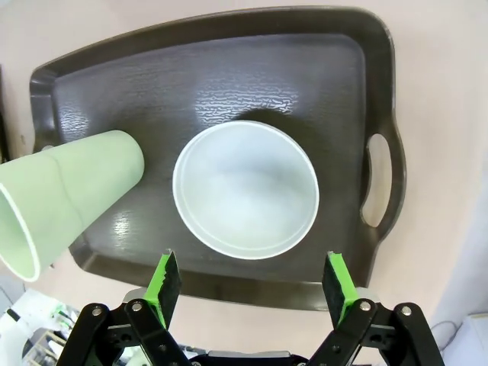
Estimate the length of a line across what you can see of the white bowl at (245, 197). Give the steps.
Real span ≈ 11.3 cm
Edge pixels: (172, 190), (318, 190)
Span in the image = 318 − 172 = 146 px
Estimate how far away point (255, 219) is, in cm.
25.3
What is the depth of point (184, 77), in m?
0.23
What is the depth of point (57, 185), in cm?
15.6
